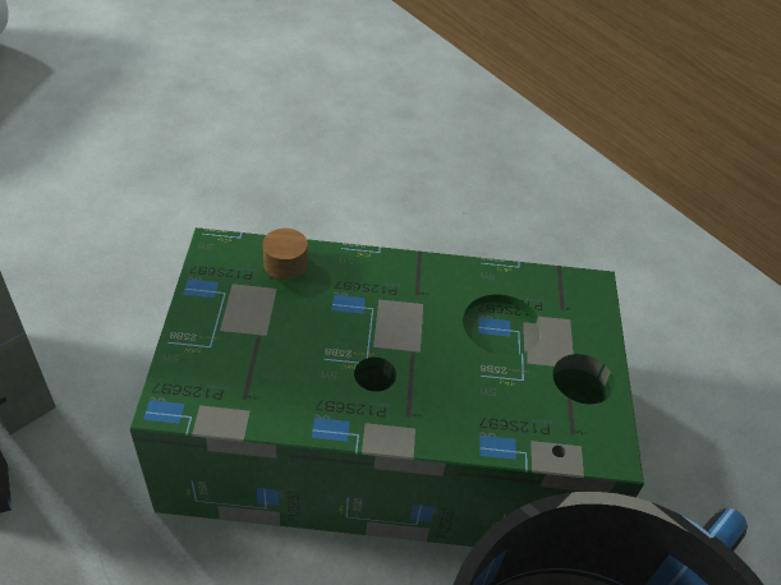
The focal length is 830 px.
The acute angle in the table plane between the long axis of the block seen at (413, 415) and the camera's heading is 89°.
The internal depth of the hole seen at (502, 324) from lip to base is 0.4 cm.
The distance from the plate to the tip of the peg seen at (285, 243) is 1.1 cm.
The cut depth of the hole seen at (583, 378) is 2.2 cm.
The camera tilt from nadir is 42°.
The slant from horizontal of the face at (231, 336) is 0°.
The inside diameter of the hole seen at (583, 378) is 2.1 cm.
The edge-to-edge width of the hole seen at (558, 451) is 0.4 cm.
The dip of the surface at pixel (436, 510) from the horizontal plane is 90°.
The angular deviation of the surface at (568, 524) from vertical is 0°.
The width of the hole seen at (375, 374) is 1.4 cm.
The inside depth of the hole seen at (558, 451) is 0.5 cm.
